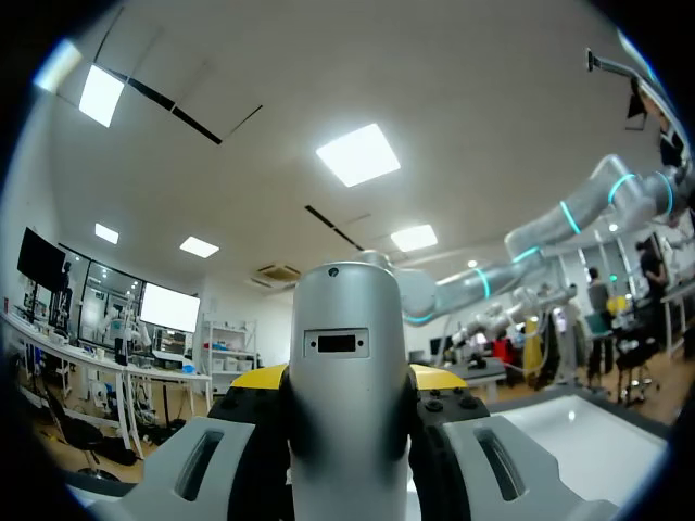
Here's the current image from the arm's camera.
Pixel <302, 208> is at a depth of 2.664 m.
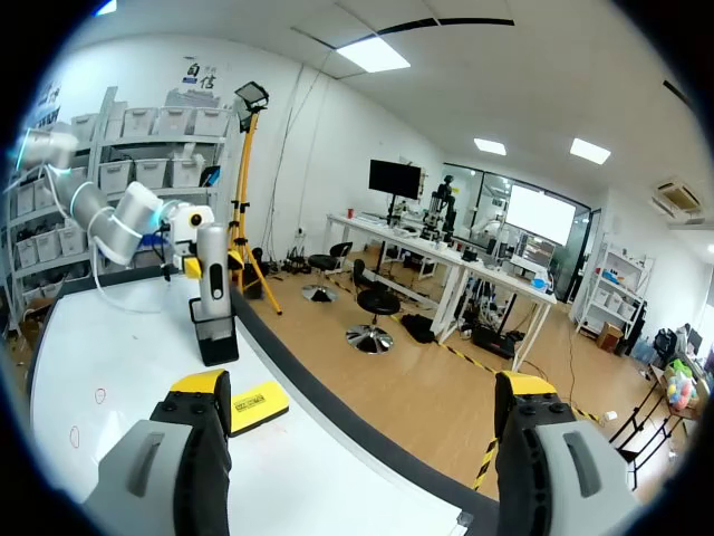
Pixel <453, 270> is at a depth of 1.736 m.
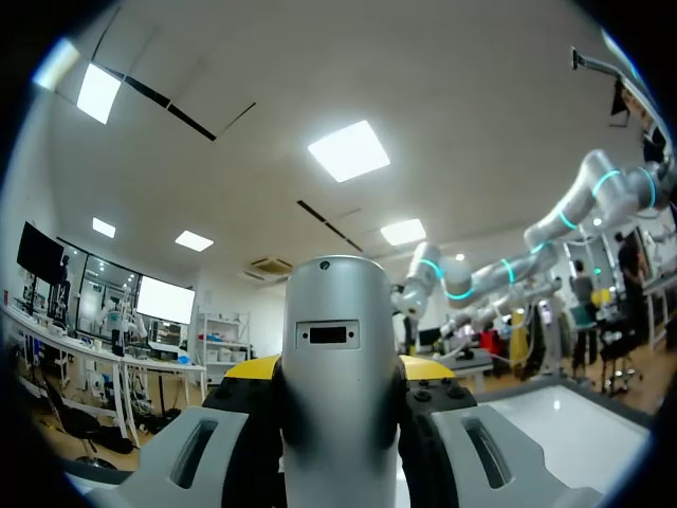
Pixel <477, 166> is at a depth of 2.067 m.
